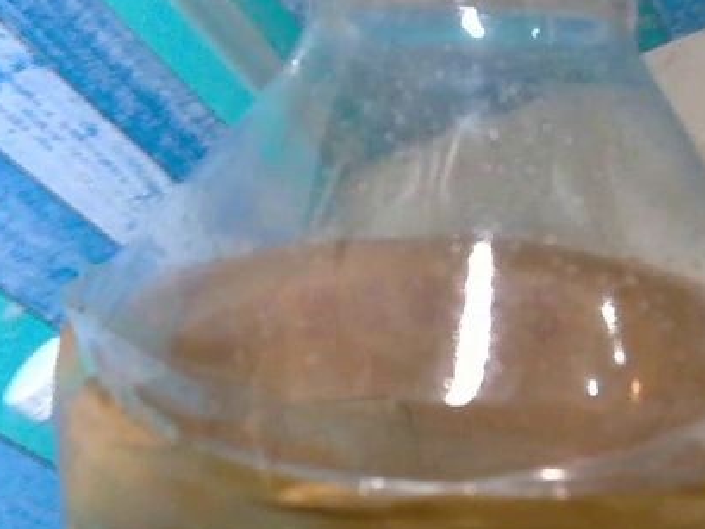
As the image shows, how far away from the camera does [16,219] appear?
1.907 feet

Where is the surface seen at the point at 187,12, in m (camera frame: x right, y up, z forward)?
(-0.173, 0.265, 0.746)

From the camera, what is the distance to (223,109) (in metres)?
0.759

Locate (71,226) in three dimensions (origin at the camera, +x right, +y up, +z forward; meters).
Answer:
(-0.242, 0.032, 0.611)

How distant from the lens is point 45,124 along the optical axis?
618mm

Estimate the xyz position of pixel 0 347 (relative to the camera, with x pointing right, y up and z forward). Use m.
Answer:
(-0.273, -0.065, 0.549)

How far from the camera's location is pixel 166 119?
70.5 cm

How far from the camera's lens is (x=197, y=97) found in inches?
29.08

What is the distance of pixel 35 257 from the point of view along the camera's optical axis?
584 millimetres

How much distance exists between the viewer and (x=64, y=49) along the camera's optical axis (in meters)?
0.646

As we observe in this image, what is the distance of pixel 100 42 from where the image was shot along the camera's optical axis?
674mm

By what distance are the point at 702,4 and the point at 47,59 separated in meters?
0.575

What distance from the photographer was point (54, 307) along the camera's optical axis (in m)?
0.585
